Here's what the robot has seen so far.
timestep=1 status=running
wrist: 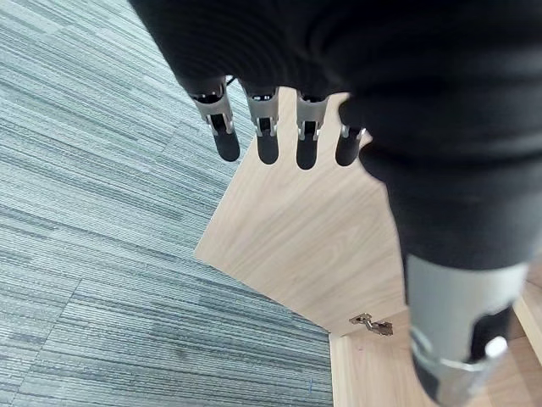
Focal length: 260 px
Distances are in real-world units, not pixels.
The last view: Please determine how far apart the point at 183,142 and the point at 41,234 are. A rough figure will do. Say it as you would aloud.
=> forty-one centimetres
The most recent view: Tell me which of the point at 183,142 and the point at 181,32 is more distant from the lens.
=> the point at 183,142
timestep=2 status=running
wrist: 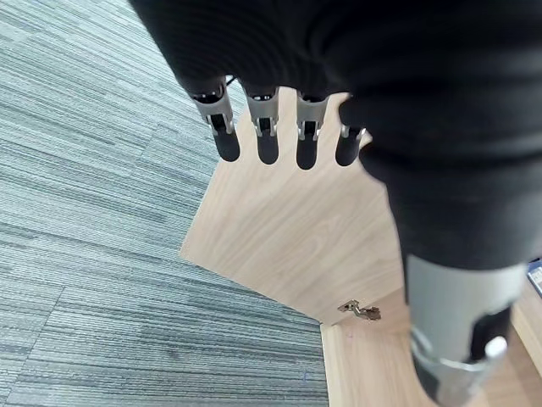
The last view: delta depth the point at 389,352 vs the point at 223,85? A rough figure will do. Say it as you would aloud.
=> forty-nine centimetres
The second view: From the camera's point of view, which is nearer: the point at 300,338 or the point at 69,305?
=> the point at 69,305
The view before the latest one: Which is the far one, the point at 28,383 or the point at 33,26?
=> the point at 33,26
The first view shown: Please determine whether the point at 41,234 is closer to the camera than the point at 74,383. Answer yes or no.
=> no
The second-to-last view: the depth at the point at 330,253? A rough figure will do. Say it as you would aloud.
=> forty centimetres
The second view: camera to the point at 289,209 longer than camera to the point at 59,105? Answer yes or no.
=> no
